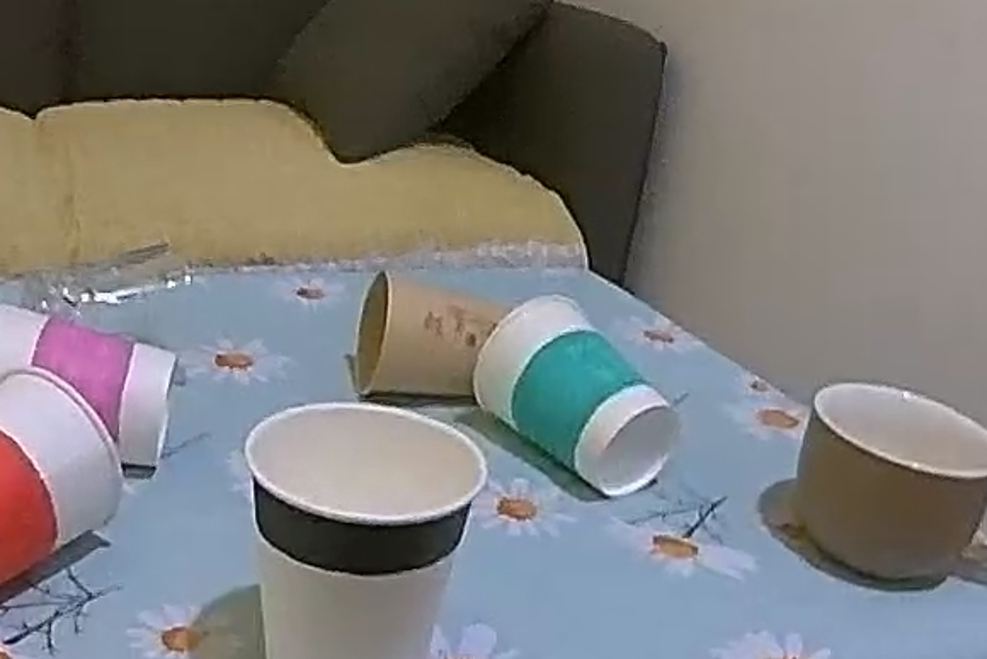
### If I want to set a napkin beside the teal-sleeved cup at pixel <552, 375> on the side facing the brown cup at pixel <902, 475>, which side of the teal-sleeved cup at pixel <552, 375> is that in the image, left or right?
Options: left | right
right

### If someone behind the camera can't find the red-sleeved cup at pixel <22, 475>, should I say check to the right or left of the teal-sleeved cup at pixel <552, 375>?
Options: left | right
left

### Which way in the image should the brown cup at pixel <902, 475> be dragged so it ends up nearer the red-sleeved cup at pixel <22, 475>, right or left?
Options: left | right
left

